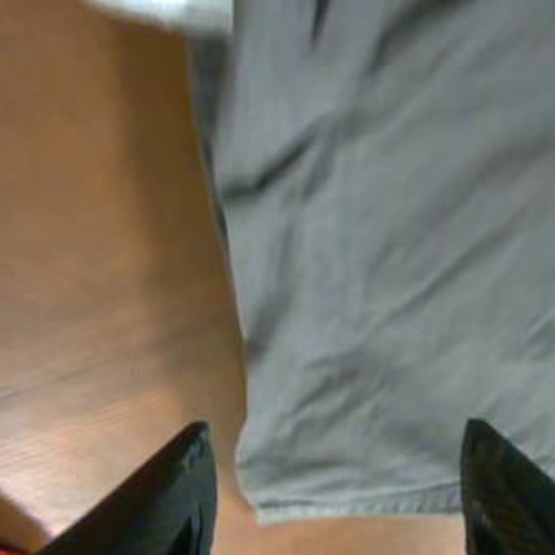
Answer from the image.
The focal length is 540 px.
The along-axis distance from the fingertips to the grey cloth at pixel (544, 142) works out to 14.9 centimeters.
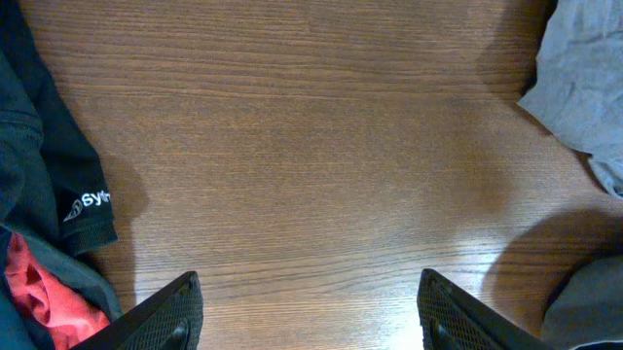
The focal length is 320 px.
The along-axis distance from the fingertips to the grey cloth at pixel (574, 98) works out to 19.2 centimeters.
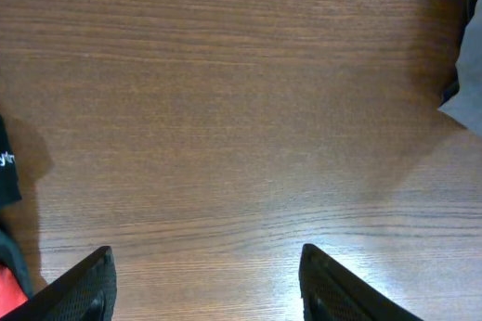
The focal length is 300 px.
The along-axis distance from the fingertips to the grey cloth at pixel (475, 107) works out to 18.5 centimeters.
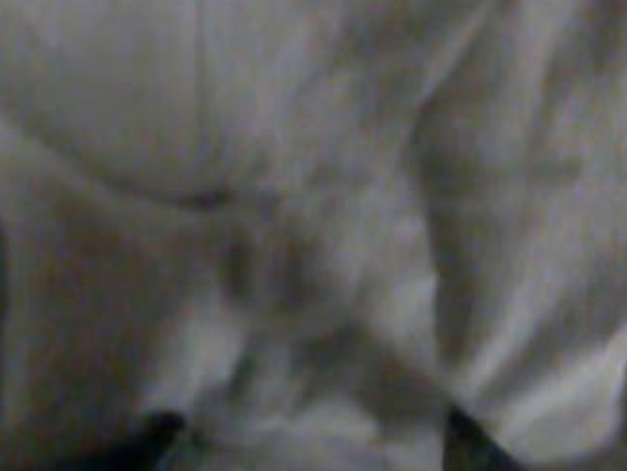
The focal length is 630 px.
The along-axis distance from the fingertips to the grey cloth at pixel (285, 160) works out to 2.0 centimeters.
